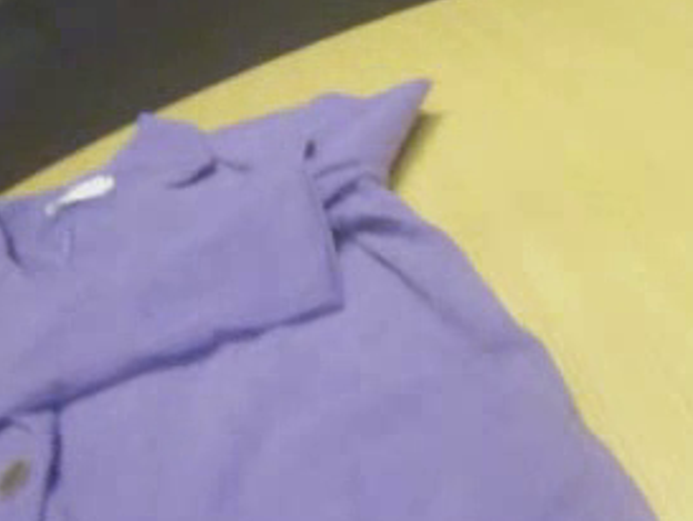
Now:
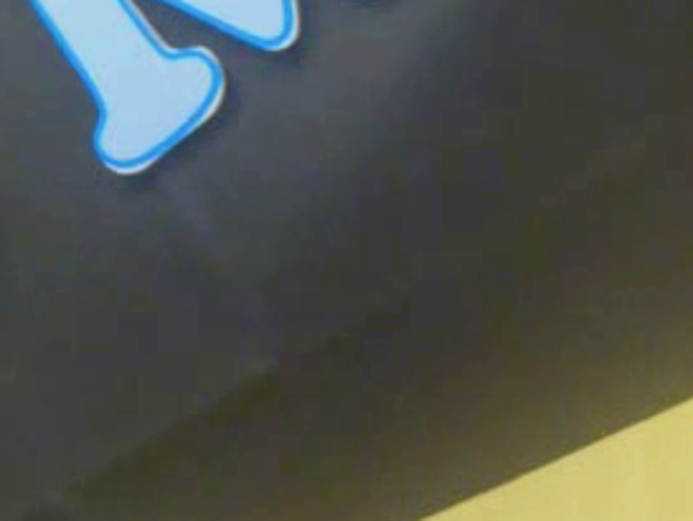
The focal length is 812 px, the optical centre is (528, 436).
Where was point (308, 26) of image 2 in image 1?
out of view
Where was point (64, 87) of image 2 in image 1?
out of view
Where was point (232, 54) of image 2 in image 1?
out of view
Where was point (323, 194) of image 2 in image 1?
out of view
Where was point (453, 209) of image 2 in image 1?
out of view
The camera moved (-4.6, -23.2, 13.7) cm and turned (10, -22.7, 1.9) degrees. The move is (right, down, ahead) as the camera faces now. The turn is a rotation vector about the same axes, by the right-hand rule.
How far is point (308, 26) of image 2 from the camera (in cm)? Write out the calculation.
Same point in image 1: out of view, so can't triangulate
Depth ~ 40.7 cm
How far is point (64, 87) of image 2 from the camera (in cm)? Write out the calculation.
Same point in image 1: out of view, so can't triangulate
Depth ~ 43.9 cm
